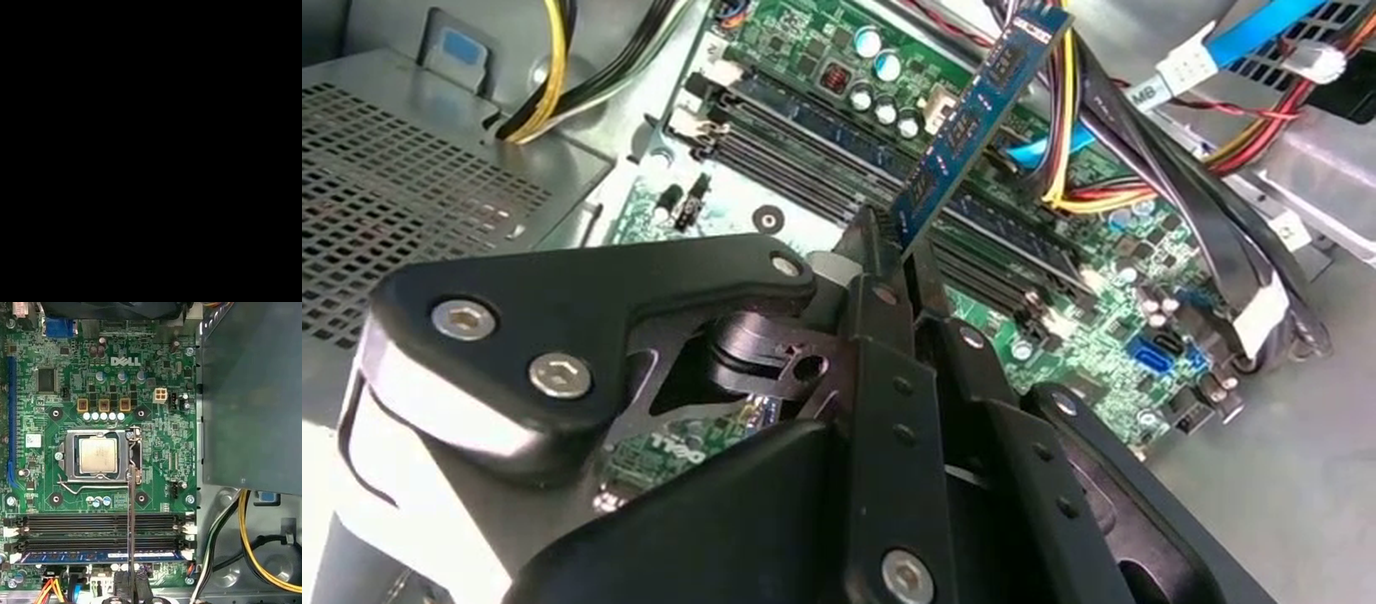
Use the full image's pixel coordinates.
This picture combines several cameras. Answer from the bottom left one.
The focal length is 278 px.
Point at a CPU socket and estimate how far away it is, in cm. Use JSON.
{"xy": [99, 455], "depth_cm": 23.8}
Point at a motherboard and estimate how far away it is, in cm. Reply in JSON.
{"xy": [52, 401], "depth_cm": 24.2}
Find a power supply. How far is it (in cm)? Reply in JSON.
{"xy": [269, 394], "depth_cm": 15.1}
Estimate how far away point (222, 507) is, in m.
0.26
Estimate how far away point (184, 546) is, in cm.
23.3
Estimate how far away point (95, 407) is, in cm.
24.3
